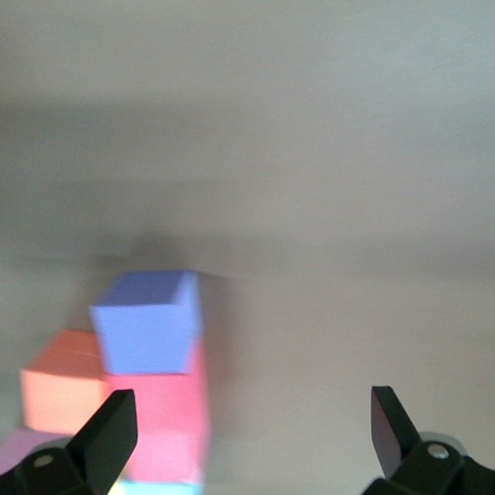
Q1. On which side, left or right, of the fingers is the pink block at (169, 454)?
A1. left

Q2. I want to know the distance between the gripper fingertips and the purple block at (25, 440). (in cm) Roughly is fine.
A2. 37 cm

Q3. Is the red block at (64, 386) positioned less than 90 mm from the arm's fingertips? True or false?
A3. false

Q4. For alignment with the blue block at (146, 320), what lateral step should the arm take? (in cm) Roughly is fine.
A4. 8 cm to the left

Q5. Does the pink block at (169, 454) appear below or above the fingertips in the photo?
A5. below

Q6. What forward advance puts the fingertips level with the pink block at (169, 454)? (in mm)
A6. 158 mm

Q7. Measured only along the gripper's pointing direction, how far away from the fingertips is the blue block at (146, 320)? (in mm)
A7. 121 mm

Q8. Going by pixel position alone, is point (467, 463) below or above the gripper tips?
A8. below

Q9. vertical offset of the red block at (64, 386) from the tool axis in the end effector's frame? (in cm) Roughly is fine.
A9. 7 cm down

